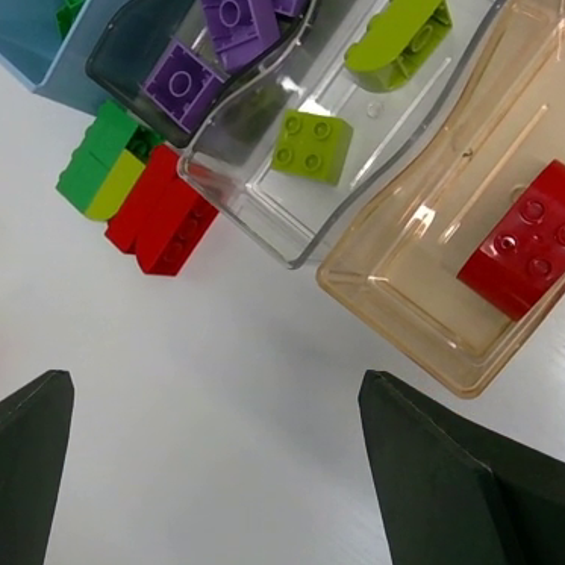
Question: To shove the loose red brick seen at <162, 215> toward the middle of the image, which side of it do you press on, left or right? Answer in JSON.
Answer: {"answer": "left"}

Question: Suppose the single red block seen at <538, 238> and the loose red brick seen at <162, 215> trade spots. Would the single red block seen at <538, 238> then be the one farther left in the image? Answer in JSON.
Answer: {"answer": "yes"}

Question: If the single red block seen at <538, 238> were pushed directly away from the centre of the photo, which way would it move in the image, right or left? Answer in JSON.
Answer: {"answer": "right"}

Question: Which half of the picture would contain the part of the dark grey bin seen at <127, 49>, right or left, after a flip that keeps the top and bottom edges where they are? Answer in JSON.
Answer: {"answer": "right"}

